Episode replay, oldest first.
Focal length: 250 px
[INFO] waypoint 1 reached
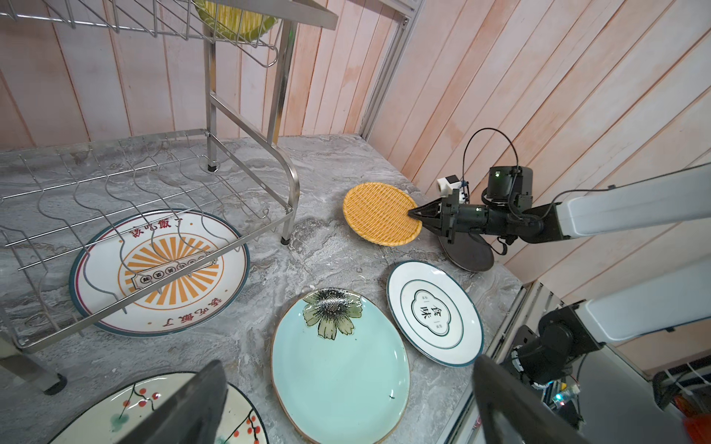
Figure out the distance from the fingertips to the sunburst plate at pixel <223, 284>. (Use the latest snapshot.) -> 32.8 cm
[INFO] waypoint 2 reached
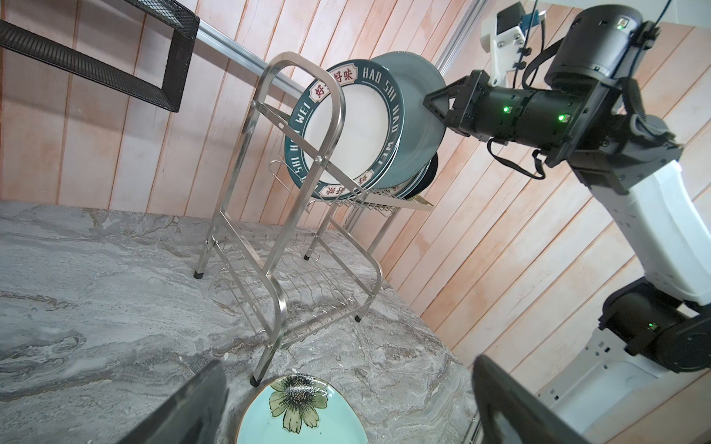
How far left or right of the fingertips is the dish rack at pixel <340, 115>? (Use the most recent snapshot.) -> left: 1.0 cm
